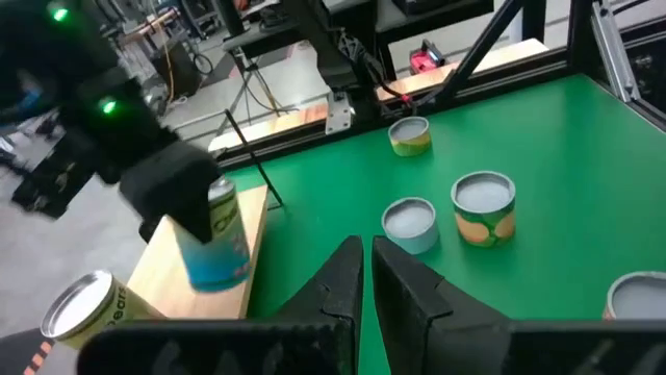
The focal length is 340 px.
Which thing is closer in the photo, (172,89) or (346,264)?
(346,264)

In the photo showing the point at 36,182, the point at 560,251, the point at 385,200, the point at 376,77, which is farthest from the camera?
the point at 376,77

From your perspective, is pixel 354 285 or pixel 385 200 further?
pixel 385 200

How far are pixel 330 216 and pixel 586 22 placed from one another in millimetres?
493

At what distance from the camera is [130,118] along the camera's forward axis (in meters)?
0.243

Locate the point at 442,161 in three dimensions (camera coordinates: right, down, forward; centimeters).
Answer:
(16.1, -4.3, 50.7)

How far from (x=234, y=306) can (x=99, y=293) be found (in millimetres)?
130

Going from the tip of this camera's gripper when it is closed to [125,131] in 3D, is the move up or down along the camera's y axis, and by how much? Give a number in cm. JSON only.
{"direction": "up", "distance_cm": 6.2}

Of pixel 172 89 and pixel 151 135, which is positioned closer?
pixel 151 135

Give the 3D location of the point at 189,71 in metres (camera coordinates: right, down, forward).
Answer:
(-1.938, -1.581, 4.448)

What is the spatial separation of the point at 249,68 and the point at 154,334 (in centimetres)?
116.9

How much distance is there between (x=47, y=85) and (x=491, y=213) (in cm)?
37.5

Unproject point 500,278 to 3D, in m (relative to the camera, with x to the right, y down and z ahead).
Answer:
(0.170, 0.091, 0.347)

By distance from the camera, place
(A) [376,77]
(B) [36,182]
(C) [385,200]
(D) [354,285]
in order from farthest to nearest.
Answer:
(A) [376,77]
(C) [385,200]
(B) [36,182]
(D) [354,285]

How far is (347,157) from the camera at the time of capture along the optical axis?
0.601 m

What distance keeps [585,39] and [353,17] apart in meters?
0.568

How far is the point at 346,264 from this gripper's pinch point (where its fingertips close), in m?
0.029

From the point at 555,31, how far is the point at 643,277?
9.490ft

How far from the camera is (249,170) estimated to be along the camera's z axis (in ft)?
2.226

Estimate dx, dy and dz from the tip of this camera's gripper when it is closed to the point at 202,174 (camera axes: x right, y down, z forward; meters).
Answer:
(-0.102, -0.030, 0.122)

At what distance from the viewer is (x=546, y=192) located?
0.405 m

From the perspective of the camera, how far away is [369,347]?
34.2 centimetres

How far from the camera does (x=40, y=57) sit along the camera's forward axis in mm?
206

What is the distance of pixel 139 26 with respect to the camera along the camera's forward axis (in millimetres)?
4169

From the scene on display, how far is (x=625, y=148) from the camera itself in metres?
0.414

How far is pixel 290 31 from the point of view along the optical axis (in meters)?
0.924

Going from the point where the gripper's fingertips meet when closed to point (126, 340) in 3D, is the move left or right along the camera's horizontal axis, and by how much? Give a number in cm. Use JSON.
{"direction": "left", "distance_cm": 3.2}
